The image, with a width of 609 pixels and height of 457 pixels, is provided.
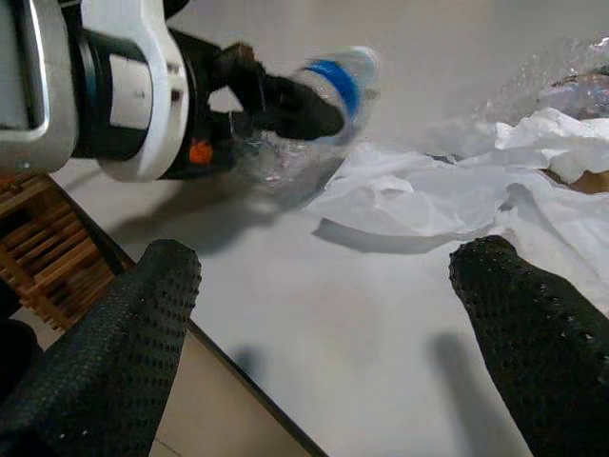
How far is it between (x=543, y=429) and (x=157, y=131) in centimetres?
14.1

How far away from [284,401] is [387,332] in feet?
0.155

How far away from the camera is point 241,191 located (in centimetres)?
22.6

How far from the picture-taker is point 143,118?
141 millimetres

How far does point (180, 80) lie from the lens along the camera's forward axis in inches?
5.62

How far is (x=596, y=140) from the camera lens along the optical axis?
0.183 m

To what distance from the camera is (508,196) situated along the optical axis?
0.186 metres

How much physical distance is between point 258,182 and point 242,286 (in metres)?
0.075

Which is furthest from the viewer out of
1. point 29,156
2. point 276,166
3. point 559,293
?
point 276,166

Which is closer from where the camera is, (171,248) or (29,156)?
(171,248)

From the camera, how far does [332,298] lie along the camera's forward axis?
166mm

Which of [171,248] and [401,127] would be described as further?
[401,127]

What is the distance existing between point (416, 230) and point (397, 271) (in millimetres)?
23

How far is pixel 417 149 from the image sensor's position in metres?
0.242

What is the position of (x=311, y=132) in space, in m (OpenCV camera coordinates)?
(0.005, -0.048, 0.207)

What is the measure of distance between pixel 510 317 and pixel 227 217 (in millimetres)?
159

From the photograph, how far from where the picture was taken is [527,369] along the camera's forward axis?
0.237ft

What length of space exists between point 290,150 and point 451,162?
9.1 cm

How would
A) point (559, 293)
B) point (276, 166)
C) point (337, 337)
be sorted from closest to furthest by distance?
point (559, 293), point (337, 337), point (276, 166)

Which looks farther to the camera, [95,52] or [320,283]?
[320,283]

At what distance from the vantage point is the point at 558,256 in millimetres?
162

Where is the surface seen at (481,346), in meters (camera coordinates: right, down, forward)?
(0.042, 0.029, 0.090)

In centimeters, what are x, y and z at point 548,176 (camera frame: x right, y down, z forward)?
(12.1, -2.2, 18.9)
